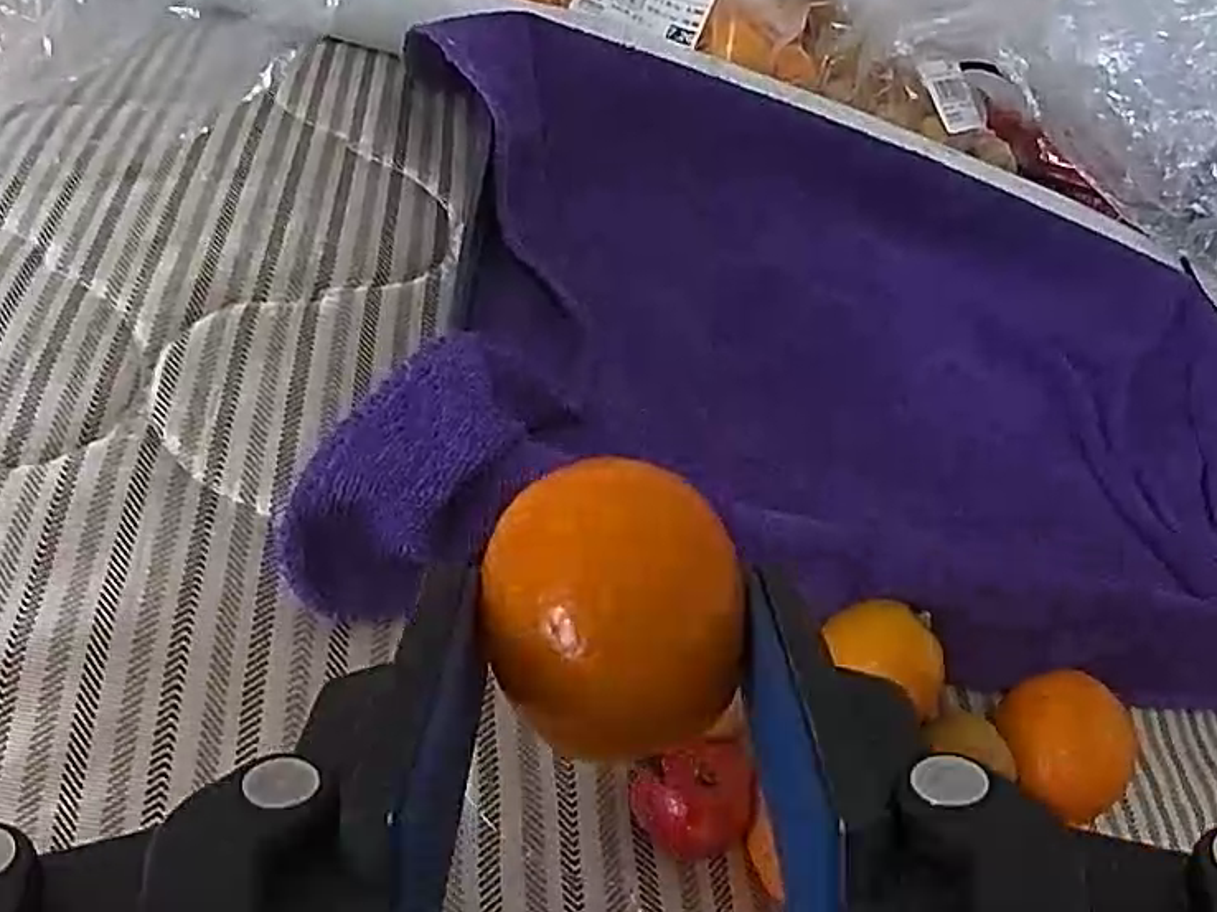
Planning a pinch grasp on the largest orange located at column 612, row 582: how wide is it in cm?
roughly 2.9 centimetres
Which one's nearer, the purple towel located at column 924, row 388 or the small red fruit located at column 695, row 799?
The small red fruit, it seems.
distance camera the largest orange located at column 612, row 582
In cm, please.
Roughly 10.5 centimetres from the viewpoint.
